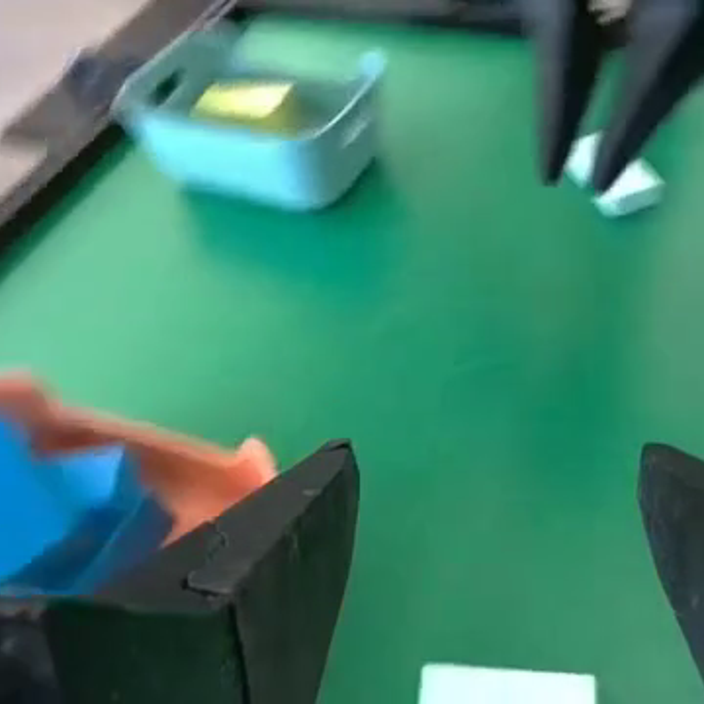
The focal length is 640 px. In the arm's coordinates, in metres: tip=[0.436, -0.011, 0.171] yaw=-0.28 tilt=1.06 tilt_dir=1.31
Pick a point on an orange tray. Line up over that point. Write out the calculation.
Orange tray: at (200, 478)
Going straight down, the gripper lands at: (490, 686)
Error right in the picture ≈ -0.120 m
Error up in the picture ≈ 0.080 m
Picture right, in the arm's axes = (cos(yaw), sin(yaw)) = (cos(-0.28), sin(-0.28)) = (0.961, -0.276)
Picture up, in the arm's axes = (-sin(yaw), cos(yaw)) = (0.276, 0.961)
Move = error right × picture right + error up × picture up = -0.120 × (0.961, -0.276) + 0.080 × (0.276, 0.961) = (-0.093, 0.110) m
Goal = tip + move = (0.436, -0.011) + (-0.093, 0.110) = (0.343, 0.099) m
Distance to move = √((-0.093)² + 0.110²) = 0.144 m
Already lined up (within 0.02 m)? 0.144 ≥ 0.02, so no
